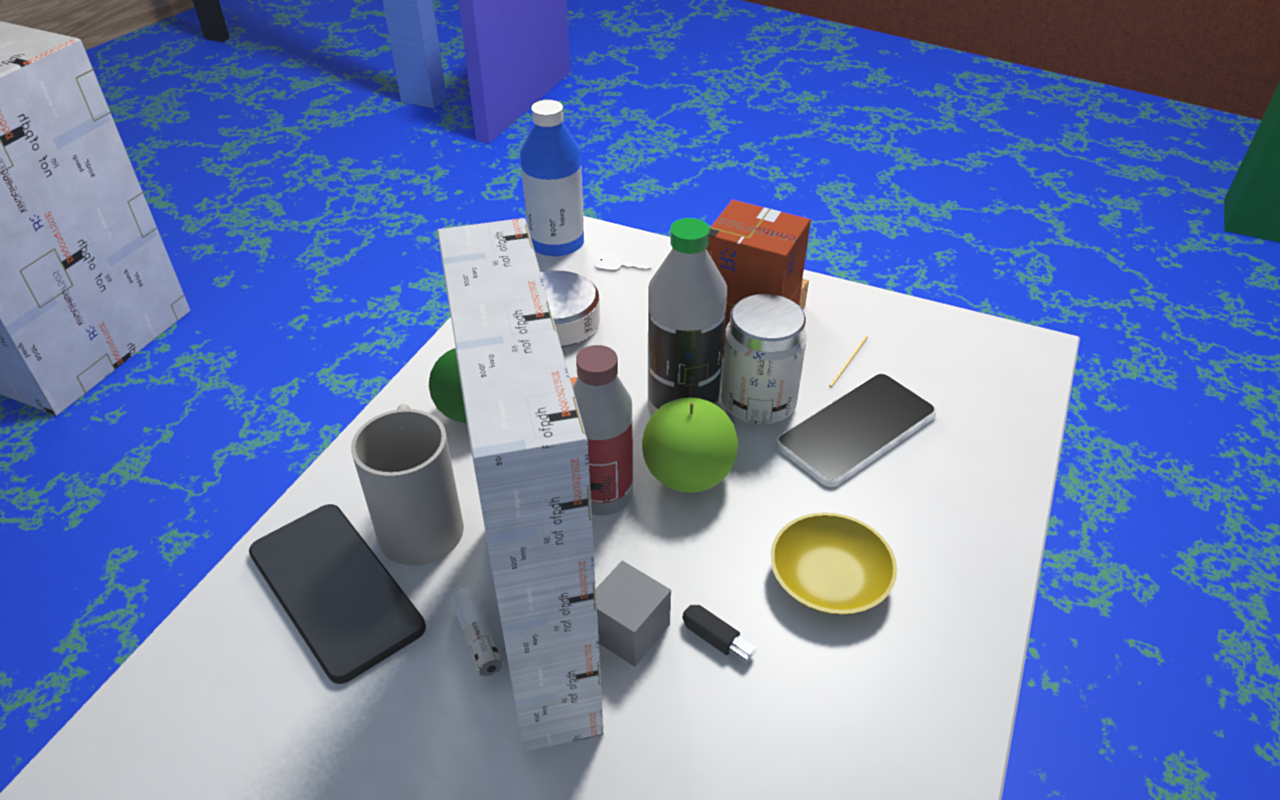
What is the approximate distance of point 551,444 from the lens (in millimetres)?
438

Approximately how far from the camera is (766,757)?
617 millimetres

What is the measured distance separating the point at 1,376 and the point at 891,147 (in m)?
2.156

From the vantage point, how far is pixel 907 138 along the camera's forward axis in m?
2.650

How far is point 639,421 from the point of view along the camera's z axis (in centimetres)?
84.3

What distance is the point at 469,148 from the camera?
261.4 cm

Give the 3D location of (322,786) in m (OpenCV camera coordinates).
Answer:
(-0.200, 0.243, 0.603)

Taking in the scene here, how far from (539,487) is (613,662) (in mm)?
257

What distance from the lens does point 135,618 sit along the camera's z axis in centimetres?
151.2

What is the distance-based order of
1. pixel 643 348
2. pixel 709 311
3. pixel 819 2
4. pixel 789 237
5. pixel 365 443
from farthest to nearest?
pixel 819 2 → pixel 643 348 → pixel 789 237 → pixel 709 311 → pixel 365 443

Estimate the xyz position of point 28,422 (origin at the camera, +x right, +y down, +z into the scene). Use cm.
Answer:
(-116.9, 4.3, 183.6)

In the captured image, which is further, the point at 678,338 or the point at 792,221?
the point at 792,221

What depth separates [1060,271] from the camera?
7.186 feet

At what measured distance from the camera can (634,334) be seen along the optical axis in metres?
0.931

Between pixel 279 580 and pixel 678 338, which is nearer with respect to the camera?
pixel 279 580

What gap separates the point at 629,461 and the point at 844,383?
0.247 metres

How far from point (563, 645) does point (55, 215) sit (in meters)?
1.620
